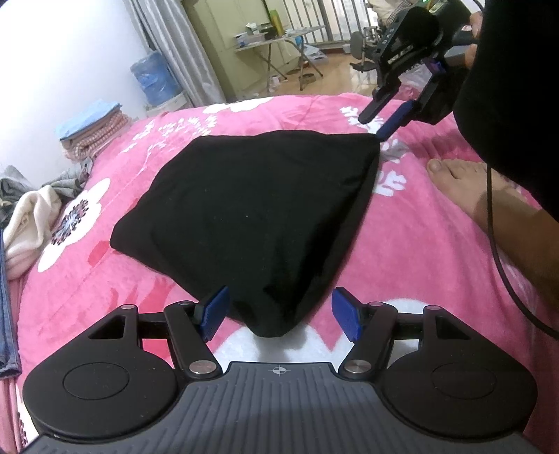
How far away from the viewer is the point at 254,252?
0.696 ft

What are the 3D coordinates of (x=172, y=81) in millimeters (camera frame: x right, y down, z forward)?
(-766, -1071, 1551)

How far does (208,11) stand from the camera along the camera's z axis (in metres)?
1.405

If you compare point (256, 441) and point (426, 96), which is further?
point (426, 96)

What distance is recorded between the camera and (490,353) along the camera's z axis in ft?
0.169

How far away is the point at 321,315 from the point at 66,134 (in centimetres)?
87.8

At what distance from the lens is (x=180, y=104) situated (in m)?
1.645

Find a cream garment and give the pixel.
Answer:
(28, 223)

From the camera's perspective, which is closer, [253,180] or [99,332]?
[99,332]

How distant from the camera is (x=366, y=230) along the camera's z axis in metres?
0.208

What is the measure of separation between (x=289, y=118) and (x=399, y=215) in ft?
0.811

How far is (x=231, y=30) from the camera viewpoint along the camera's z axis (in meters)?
1.630

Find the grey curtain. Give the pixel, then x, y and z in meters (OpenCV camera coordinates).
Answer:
[174, 49], at (-0.701, -1.221, 1.346)

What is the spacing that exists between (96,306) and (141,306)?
7.9 cm

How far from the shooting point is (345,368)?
0.204 ft

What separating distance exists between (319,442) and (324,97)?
1.490 ft

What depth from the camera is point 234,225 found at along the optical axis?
9.40 inches

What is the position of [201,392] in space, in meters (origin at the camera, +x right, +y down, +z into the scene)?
(-0.018, 0.037, 0.051)

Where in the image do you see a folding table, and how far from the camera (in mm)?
(269, 42), 1521 mm

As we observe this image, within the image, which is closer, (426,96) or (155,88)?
(426,96)

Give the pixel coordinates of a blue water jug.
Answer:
(153, 78)
